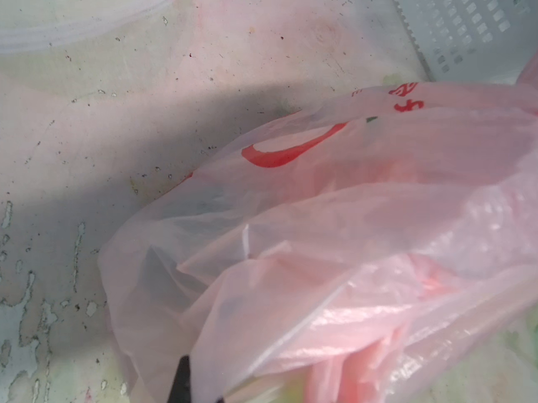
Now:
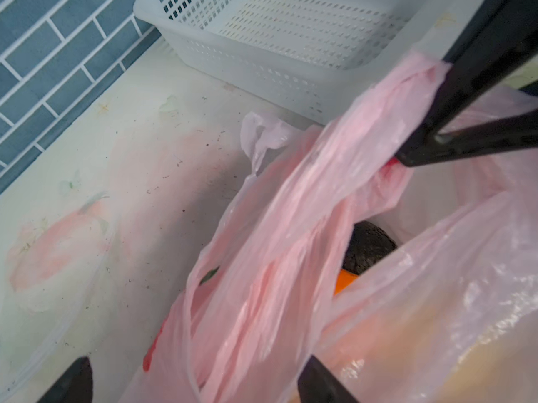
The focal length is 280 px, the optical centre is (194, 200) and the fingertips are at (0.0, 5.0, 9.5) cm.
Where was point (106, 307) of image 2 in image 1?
[147, 60]
